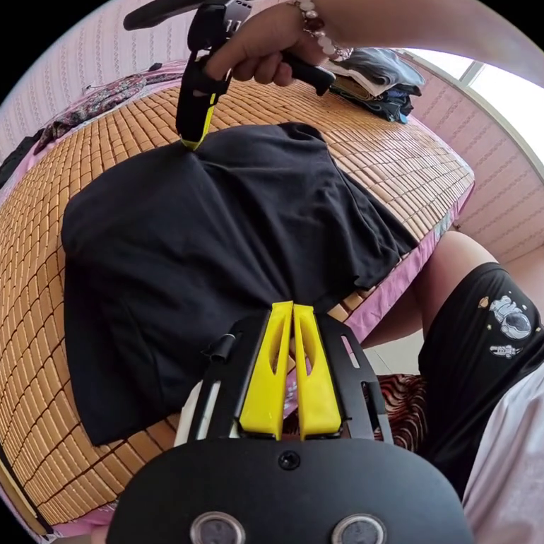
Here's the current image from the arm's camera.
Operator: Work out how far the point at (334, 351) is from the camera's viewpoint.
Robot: 3.2 inches or so.
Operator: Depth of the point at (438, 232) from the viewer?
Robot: It's roughly 11.9 inches from the lens.
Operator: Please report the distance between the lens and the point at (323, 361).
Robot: The point at (323, 361) sits about 3.0 inches away.
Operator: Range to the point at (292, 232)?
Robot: 8.0 inches, roughly.
